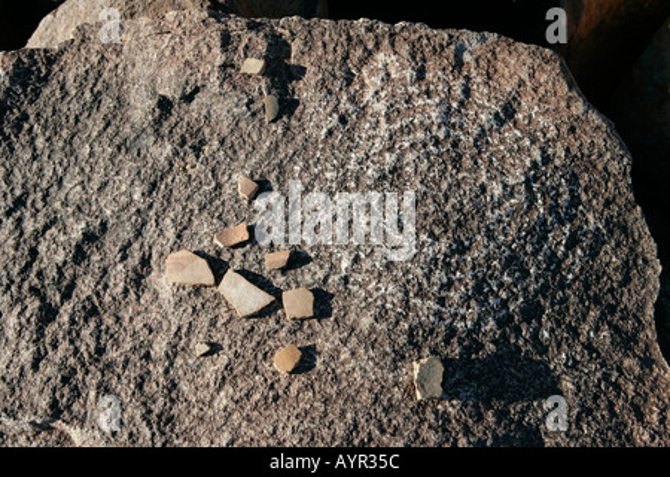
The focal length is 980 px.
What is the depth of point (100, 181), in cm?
96.6
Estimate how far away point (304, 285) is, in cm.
91.9
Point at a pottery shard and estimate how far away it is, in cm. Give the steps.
Position in the image: (243, 294)
Edge pixels: (221, 280), (264, 307)
Size in the image = √((264 − 221)² + (307 − 280)²) = 51 px
Actual size ≈ 4.7 cm
Depth = focal length × actual size / size in the image = 980 × 4.7 / 51 = 90.3 cm
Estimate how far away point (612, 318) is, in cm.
94.0
